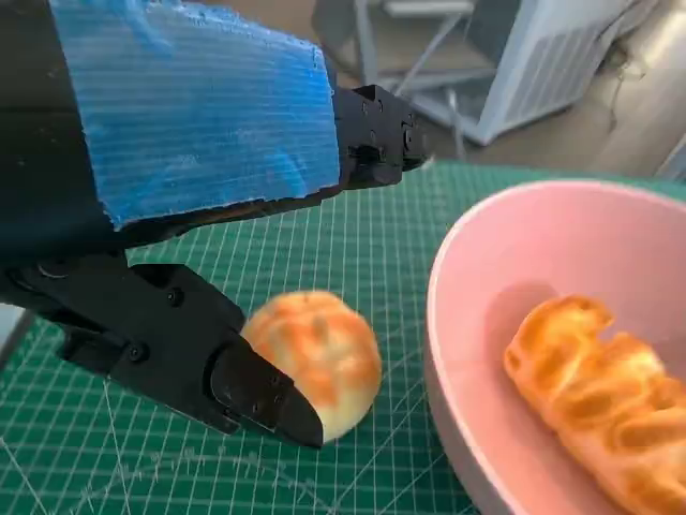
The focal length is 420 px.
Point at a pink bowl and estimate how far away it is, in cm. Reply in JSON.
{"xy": [558, 256], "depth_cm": 23.8}
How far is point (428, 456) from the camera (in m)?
0.215
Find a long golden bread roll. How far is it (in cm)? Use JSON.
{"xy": [587, 377], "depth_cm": 19.5}
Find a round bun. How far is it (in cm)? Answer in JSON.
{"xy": [318, 361], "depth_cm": 19.4}
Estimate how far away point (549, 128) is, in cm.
160.3
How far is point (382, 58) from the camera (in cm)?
104.8
